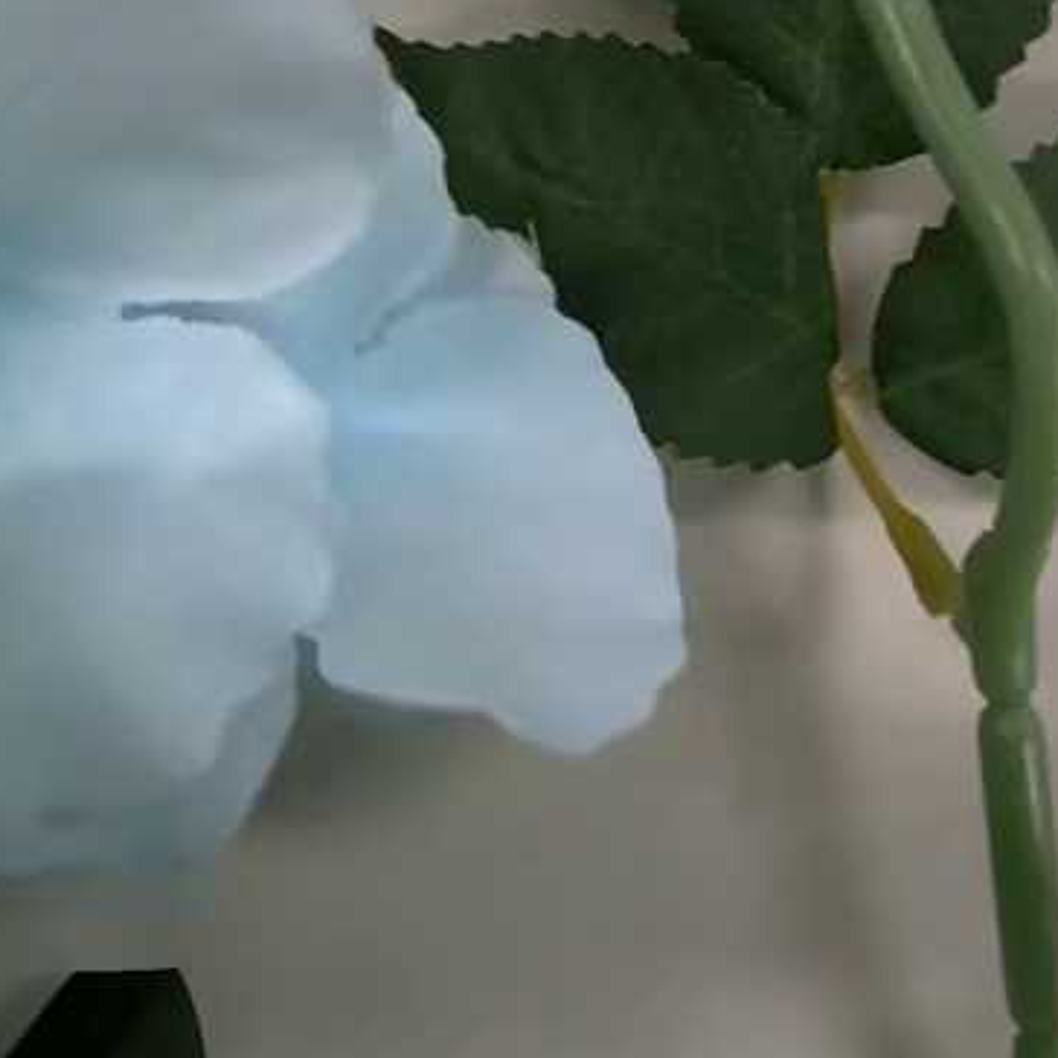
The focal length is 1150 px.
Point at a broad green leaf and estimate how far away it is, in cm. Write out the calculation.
Location: (696, 242)
Edge pixels: (523, 40), (833, 417)
Apparent size = √((833 - 523)² + (417 - 40)²) = 488 px
Physical size ≈ 4.4 cm
Distance = focal length · physical size / apparent size = 1150 · 4.4 / 488 = 10.4 cm
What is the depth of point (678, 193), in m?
0.100
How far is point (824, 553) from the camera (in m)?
0.113
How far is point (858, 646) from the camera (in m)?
0.113
